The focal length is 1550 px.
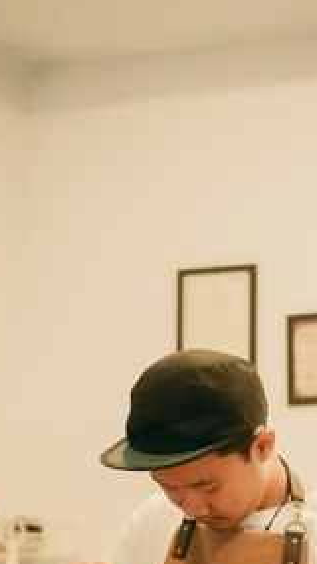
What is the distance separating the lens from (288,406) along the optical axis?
504cm

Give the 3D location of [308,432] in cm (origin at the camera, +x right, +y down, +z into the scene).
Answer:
(48, 49, 500)

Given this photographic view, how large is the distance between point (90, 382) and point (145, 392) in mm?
2578

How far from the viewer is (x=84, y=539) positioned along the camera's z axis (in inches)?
208

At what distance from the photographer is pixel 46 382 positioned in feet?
18.0

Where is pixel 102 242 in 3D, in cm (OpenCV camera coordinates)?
(-20, -14, 548)

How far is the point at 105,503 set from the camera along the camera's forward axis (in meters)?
5.28

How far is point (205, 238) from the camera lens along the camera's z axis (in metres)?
5.30

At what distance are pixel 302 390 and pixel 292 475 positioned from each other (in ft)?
5.83

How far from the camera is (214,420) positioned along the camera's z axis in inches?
112

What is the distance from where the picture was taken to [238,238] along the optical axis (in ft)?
17.2

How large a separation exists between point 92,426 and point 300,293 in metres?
0.88

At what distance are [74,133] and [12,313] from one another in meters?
0.68

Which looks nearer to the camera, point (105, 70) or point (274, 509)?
point (274, 509)

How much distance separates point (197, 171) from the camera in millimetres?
5359

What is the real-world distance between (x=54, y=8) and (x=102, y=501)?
165 cm

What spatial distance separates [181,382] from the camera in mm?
2825

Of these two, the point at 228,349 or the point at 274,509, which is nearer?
the point at 274,509

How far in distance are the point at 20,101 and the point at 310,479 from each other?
1756 millimetres

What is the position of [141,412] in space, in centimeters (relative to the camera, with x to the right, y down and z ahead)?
(-3, 24, 284)
